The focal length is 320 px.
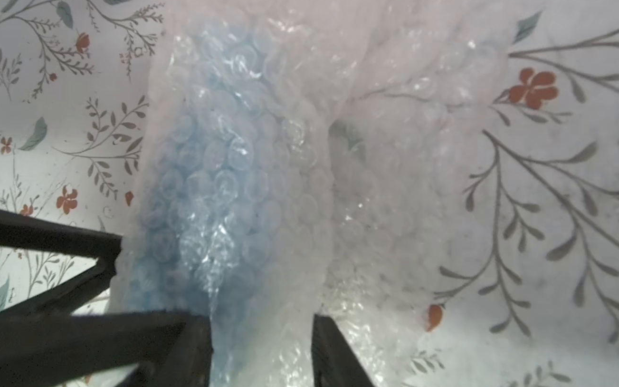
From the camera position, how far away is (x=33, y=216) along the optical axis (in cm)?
18.4

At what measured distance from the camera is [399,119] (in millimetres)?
146

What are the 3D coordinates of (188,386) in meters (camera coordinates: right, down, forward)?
(-0.028, 0.040, 0.073)

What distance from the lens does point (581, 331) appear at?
139 millimetres

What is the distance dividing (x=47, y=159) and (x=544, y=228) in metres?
0.26

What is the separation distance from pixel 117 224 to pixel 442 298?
167 millimetres

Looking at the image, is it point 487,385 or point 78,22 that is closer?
point 487,385

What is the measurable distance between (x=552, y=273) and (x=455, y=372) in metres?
0.05

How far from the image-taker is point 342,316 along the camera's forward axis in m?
0.15

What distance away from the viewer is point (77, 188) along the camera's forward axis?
0.18m

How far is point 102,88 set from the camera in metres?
0.17

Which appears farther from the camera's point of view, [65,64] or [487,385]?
[65,64]

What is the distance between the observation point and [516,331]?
14.2cm

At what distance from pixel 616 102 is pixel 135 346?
0.594ft

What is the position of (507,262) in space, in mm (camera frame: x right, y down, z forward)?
(75, 24, 141)

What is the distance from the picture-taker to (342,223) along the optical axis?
15.1 centimetres

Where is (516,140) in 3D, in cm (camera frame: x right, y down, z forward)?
(8.0, -2.1, 13.9)

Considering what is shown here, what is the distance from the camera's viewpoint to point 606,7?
13.3cm

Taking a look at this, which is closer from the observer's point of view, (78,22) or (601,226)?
(601,226)

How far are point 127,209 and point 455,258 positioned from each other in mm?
165

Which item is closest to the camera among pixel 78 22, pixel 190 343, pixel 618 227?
pixel 190 343

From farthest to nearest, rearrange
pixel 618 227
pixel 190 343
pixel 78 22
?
pixel 78 22 > pixel 618 227 > pixel 190 343

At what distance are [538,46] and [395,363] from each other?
134mm
